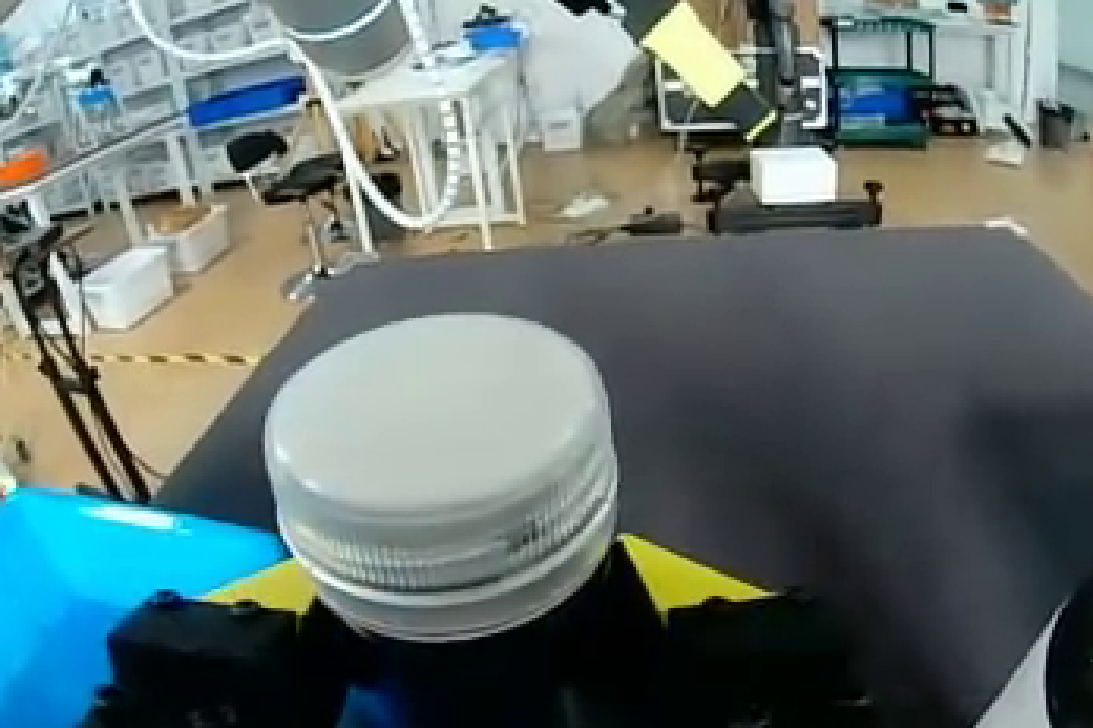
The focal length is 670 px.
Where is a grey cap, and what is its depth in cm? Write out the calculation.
Pixel: (439, 449)
Edges: (277, 502), (611, 454)
Apparent size = √((611 − 277)² + (502 − 454)²) = 337 px
Actual size ≈ 4.1 cm
Distance = focal length × actual size / apparent size = 670 × 4.1 / 337 = 8.2 cm
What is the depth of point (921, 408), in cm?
33.7
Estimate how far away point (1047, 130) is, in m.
3.071
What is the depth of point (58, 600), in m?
0.260
